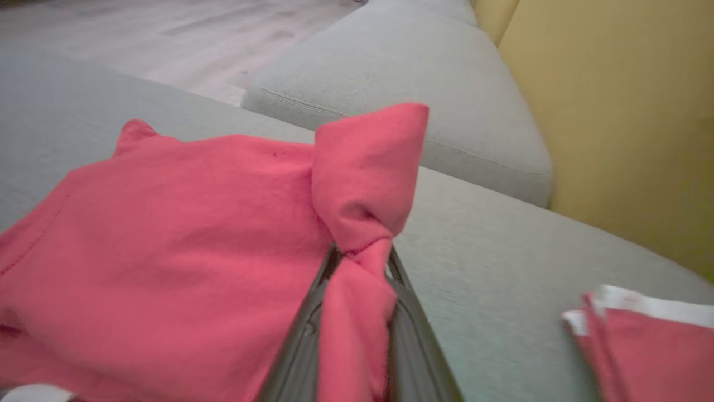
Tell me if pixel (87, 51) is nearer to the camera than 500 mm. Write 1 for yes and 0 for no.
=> 0
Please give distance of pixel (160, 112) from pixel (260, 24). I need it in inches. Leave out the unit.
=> 74.0
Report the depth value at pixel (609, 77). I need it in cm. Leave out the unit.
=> 42.2
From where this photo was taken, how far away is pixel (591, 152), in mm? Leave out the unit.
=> 418
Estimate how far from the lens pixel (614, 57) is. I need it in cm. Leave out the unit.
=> 42.5
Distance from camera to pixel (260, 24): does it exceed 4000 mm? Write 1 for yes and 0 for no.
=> 0
